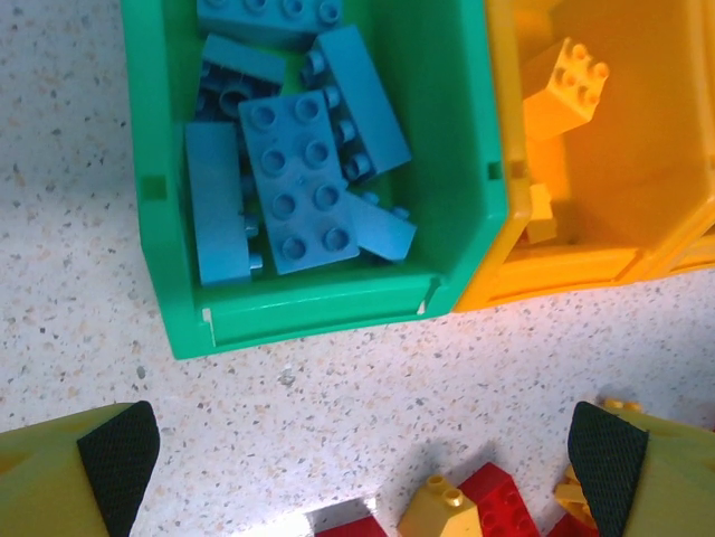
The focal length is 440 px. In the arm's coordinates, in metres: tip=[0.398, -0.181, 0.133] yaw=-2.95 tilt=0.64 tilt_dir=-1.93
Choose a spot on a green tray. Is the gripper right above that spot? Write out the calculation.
Green tray: pixel (302, 318)
Going straight down, the gripper lands at: (271, 354)
Offset right in the picture ≈ 0.006 m
Offset up in the picture ≈ 0.019 m
Picture right, in the arm's axes = (cos(yaw), sin(yaw)) = (cos(-2.95), sin(-2.95)) = (-0.982, -0.190)
Picture up, in the arm's axes = (-sin(yaw), cos(yaw)) = (0.190, -0.982)
Move = offset right × picture right + offset up × picture up = 0.006 × (-0.982, -0.190) + 0.019 × (0.190, -0.982) = (-0.002, -0.020) m
Goal = tip + move = (0.398, -0.181) + (-0.002, -0.020) = (0.396, -0.201) m
Length of the move = √((-0.002)² + (-0.020)²) = 0.02010 m
Lined up (within 0.02 m)? 0.02010 ≥ 0.02, so no
